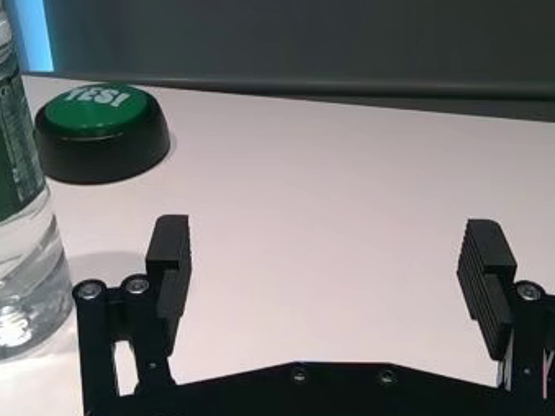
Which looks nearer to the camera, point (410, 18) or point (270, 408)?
point (270, 408)

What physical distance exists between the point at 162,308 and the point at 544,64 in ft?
2.477

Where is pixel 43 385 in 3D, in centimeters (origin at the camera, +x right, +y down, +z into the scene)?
(-9.3, 7.0, 26.2)

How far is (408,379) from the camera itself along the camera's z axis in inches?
4.37

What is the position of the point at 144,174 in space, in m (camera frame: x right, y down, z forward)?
(-0.080, -0.021, 0.391)

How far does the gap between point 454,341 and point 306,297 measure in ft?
0.222

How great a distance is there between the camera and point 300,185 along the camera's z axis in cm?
38.0

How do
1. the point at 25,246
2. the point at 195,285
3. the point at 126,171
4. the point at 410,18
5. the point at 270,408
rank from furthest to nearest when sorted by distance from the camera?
the point at 410,18 → the point at 126,171 → the point at 195,285 → the point at 25,246 → the point at 270,408

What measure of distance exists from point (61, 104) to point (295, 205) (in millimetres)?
158

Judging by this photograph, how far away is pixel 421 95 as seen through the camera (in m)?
0.805

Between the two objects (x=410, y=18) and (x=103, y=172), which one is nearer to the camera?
(x=103, y=172)

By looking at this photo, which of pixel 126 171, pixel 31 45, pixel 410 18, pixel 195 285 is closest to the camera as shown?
pixel 195 285

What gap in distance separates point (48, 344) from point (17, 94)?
4.35 inches

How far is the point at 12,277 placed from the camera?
0.834ft

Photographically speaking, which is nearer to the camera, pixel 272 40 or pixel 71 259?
pixel 71 259

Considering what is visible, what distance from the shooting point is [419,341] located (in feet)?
0.919

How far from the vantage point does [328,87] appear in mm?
798

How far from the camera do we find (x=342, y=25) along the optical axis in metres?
0.795

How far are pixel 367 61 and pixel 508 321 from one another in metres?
0.714

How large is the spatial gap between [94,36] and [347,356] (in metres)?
0.725

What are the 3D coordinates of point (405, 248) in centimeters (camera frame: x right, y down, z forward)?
(6.5, 2.0, 33.1)

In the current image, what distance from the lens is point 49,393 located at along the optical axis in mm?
259

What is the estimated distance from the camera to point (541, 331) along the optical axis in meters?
0.138
